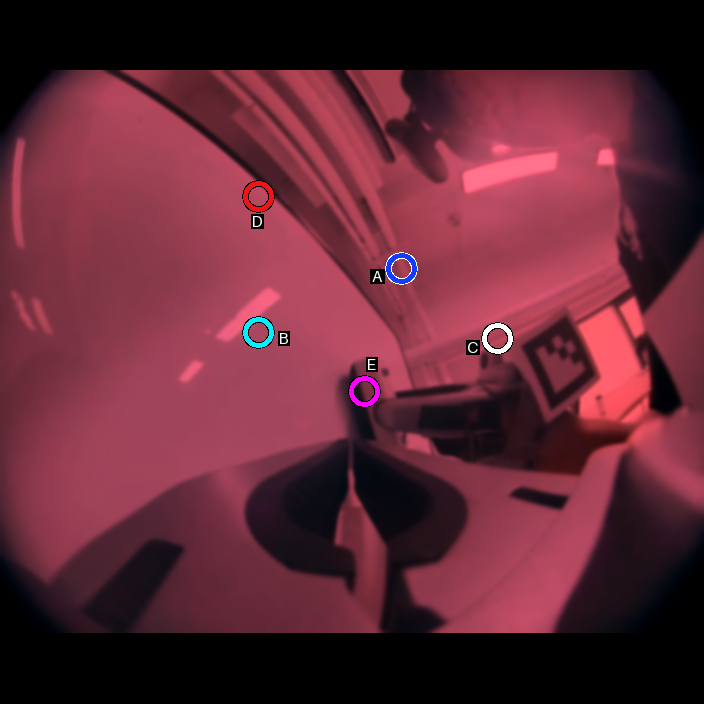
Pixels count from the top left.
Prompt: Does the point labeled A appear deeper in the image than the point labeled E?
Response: Yes

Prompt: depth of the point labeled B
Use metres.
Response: About 0.11m

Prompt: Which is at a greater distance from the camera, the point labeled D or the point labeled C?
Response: The point labeled C

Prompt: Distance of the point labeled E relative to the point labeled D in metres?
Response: About 0.26m

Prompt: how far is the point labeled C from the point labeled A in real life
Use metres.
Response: About 1.52m

